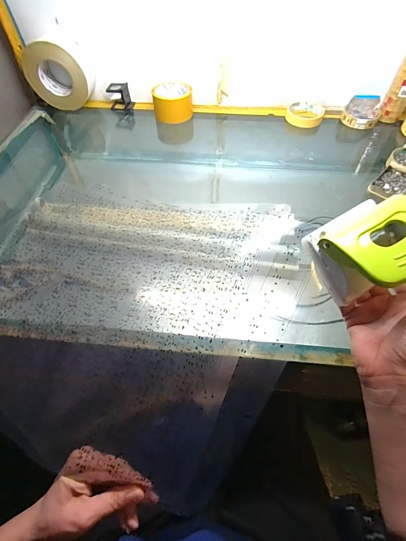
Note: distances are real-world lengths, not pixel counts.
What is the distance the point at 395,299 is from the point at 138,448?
0.300 metres

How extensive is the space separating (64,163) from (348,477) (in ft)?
3.340

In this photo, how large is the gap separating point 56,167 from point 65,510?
2.835 ft

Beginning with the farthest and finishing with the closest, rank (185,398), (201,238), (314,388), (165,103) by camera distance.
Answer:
(165,103) → (314,388) → (201,238) → (185,398)

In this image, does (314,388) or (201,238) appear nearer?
(201,238)

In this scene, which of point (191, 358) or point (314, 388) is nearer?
point (191, 358)

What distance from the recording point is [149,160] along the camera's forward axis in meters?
0.910

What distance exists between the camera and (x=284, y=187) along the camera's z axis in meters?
0.819

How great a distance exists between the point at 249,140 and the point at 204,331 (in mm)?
699

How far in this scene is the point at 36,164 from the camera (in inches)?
32.00

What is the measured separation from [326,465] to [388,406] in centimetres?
25.2

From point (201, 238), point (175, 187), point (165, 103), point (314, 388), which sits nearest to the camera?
point (201, 238)

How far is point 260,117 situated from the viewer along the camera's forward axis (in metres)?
0.758

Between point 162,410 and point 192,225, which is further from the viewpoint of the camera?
point 192,225

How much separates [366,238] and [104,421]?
1.011ft

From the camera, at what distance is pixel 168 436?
0.908 feet

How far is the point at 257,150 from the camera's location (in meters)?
0.845

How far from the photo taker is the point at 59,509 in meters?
0.275

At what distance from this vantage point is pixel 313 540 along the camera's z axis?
38.5cm

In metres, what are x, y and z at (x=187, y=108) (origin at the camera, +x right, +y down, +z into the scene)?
(-0.037, -0.398, 0.693)

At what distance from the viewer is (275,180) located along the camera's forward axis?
830 millimetres

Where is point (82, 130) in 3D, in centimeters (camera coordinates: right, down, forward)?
(-36.8, -42.6, 86.3)

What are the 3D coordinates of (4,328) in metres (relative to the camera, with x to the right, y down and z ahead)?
(-0.269, 0.079, 0.385)
